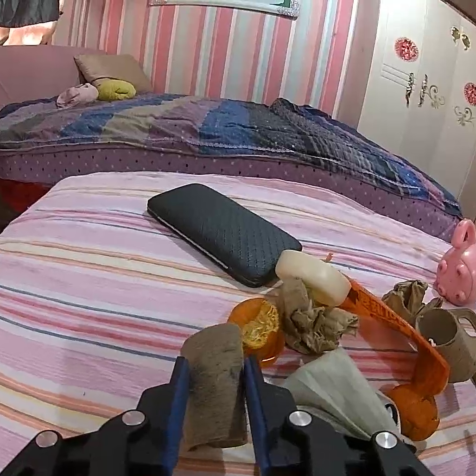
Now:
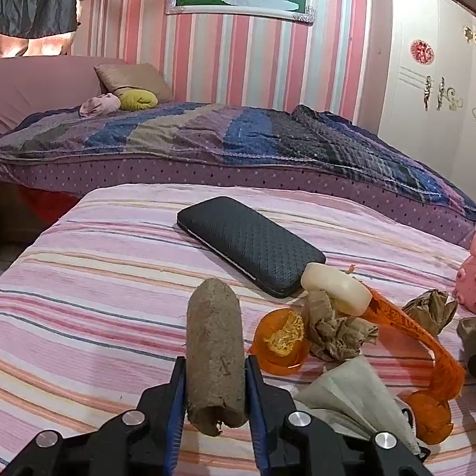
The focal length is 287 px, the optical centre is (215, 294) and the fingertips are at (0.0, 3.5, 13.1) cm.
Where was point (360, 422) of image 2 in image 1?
[341, 419]
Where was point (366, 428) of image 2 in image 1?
[348, 426]
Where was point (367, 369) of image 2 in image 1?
[347, 362]
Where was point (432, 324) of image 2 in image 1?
[410, 315]
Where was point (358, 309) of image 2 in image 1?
[336, 299]
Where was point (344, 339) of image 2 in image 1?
[321, 331]
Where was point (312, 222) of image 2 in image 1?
[287, 210]
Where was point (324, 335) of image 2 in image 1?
[301, 326]
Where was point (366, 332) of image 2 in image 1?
[346, 323]
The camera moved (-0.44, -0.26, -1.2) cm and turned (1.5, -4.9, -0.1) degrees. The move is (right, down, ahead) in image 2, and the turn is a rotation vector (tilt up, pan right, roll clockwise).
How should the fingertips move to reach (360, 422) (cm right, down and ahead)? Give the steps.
In image 1: (341, 419)
Lens distortion: too large to triangulate
Estimated depth ≈ 13.6 cm
Right of the camera ≈ 8.3 cm
Down from the camera ≈ 7.2 cm
From the fingertips = (right, down, depth) − fingertips = (8.3, 7.2, 13.6) − (0.0, 3.5, 13.1) = (8.3, 3.7, 0.5) cm
Would closing now pinch that exact spot? no
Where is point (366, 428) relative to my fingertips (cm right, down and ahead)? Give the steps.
In image 1: (348, 426)
Lens distortion: too large to triangulate
Estimated depth ≈ 13.4 cm
Right of the camera ≈ 8.6 cm
Down from the camera ≈ 7.6 cm
From the fingertips = (right, down, depth) − fingertips = (8.6, 7.6, 13.4) − (0.0, 3.5, 13.1) = (8.6, 4.1, 0.3) cm
Would closing now pinch that exact spot? no
